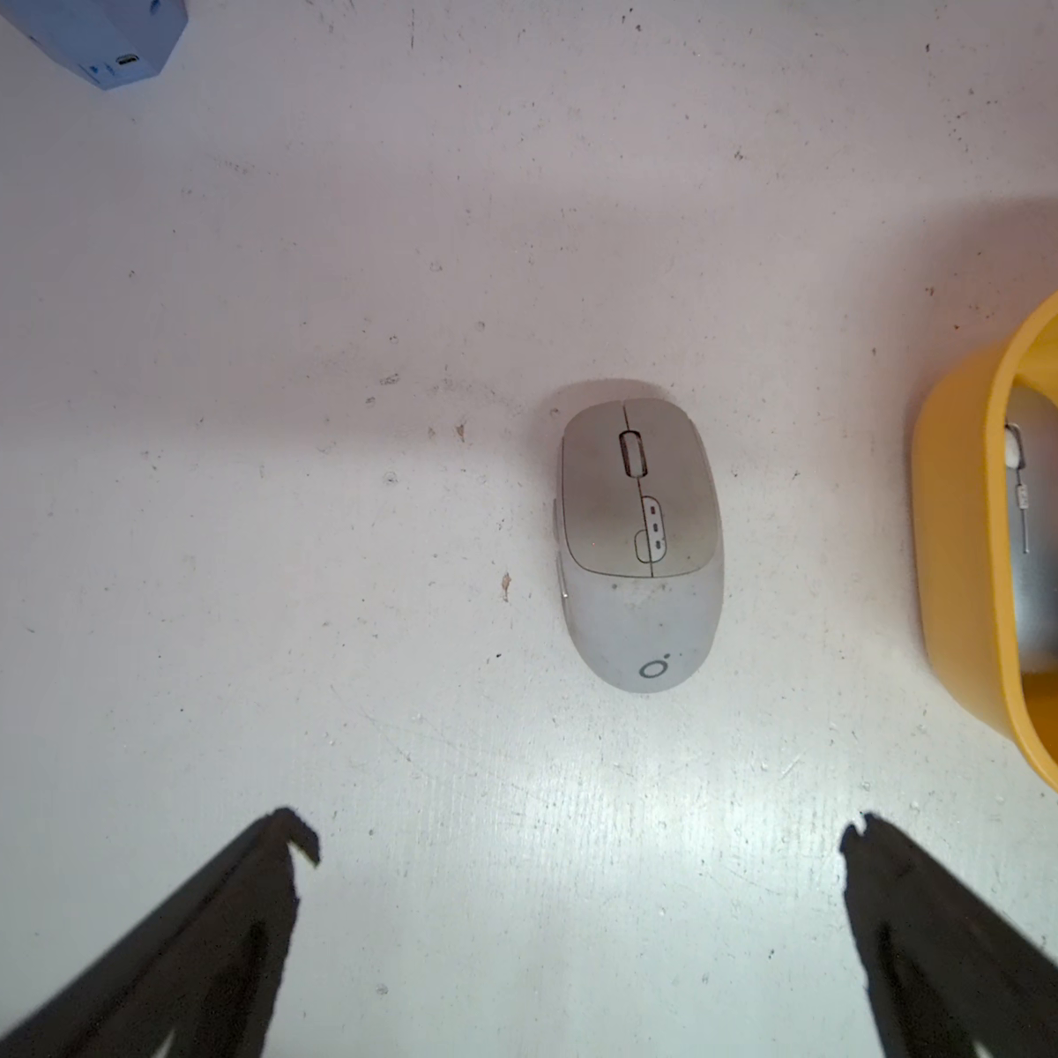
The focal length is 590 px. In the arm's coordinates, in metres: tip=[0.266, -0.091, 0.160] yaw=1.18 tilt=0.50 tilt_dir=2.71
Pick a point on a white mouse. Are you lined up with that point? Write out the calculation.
White mouse: pixel (640, 556)
Going straight down, the gripper lands at: (560, 661)
Gap right in the image ≈ 0.029 m
Gap up in the image ≈ 0.042 m
Image right, in the arm's axes = (cos(yaw), sin(yaw)) = (cos(1.18), sin(1.18)) = (0.381, 0.925)
Image up, in the arm's axes = (-sin(yaw), cos(yaw)) = (-0.925, 0.381)
Move = gap right · image right + gap up · image up = 0.029 · (0.381, 0.925) + 0.042 · (-0.925, 0.381) = (-0.028, 0.043) m
Target = tip + move = (0.266, -0.091) + (-0.028, 0.043) = (0.238, -0.048) m
Distance to move = √((-0.028)² + 0.043²) = 0.051 m
Lined up (within 0.02 m)? 0.051 ≥ 0.02, so no
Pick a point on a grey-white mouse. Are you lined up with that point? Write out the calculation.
Grey-white mouse: pixel (1039, 453)
Going straight down, the gripper lands at: (560, 661)
Gap right in the image ≈ 0.184 m
Gap up in the image ≈ 0.078 m
Image right, in the arm's axes = (cos(yaw), sin(yaw)) = (cos(1.18), sin(1.18)) = (0.381, 0.925)
Image up, in the arm's axes = (-sin(yaw), cos(yaw)) = (-0.925, 0.381)
Move = gap right · image right + gap up · image up = 0.184 · (0.381, 0.925) + 0.078 · (-0.925, 0.381) = (-0.002, 0.200) m
Target = tip + move = (0.266, -0.091) + (-0.002, 0.200) = (0.264, 0.109) m
Distance to move = √((-0.002)² + 0.200²) = 0.200 m
Lined up (within 0.02 m)? 0.200 ≥ 0.02, so no
